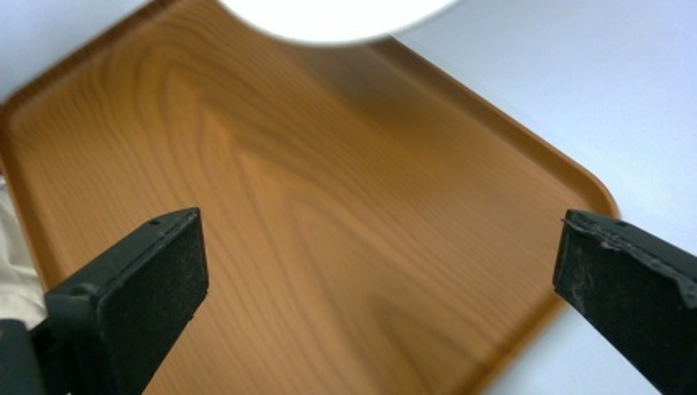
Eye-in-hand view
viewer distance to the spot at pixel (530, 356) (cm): 15.9
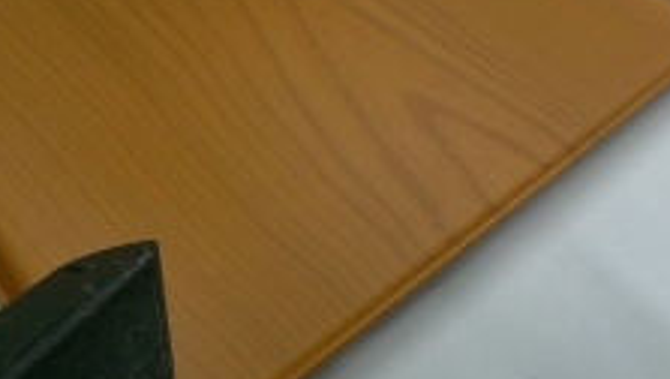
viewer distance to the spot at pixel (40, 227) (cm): 22.2
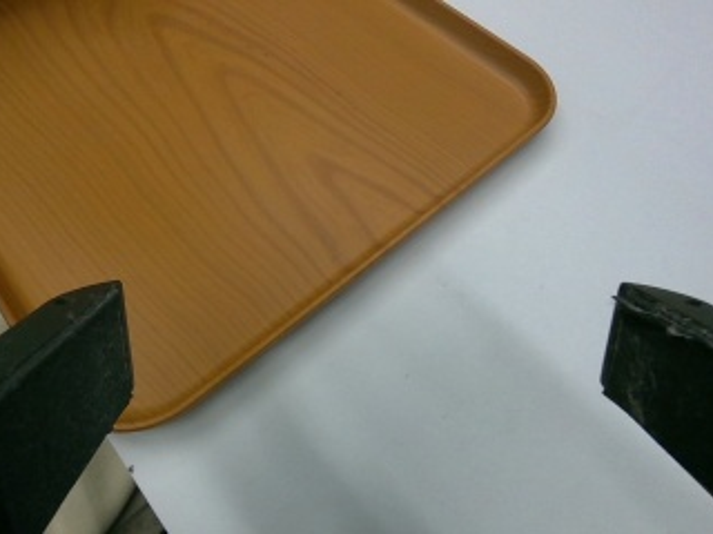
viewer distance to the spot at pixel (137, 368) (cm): 17.7
